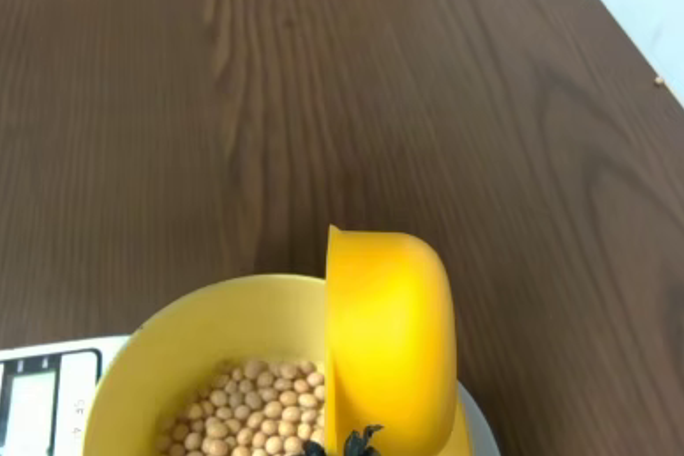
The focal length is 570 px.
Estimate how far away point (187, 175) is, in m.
0.335
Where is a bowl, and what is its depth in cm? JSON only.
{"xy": [251, 316], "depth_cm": 21.3}
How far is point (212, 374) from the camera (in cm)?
22.2
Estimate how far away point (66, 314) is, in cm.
27.8
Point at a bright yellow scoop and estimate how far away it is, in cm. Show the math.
Pixel: (392, 353)
Endpoints: (328, 347), (453, 347)
Apparent size = 453 - 328 = 125 px
Physical size ~ 2.9 cm
Depth = focal length * physical size / apparent size = 570 * 2.9 / 125 = 13.2 cm
